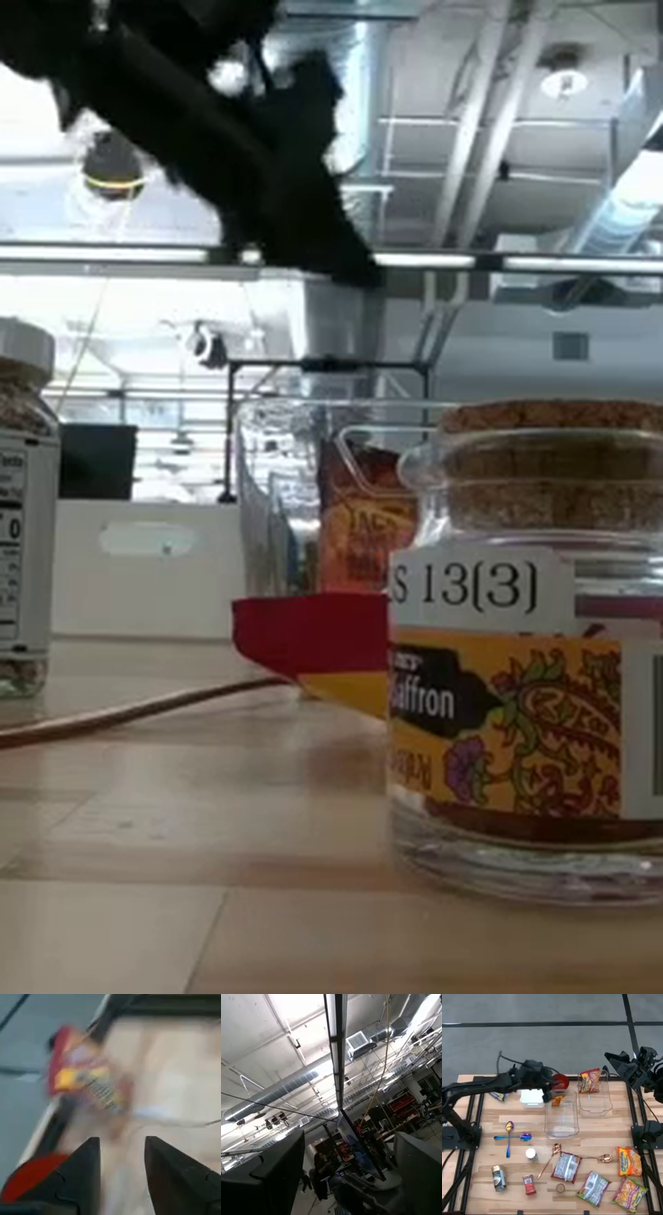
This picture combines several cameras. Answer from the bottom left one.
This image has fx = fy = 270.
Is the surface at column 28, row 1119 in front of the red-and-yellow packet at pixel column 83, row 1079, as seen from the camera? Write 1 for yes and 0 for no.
0

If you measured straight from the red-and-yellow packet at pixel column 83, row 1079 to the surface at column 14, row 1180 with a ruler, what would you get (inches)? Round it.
Estimated: 6 inches.

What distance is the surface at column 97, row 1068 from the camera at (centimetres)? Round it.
The depth is 36 centimetres.

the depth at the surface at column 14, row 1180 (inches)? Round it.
Roughly 12 inches.

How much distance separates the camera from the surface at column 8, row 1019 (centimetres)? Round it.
The surface at column 8, row 1019 sits about 227 centimetres away.

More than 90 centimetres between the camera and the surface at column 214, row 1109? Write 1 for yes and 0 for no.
0

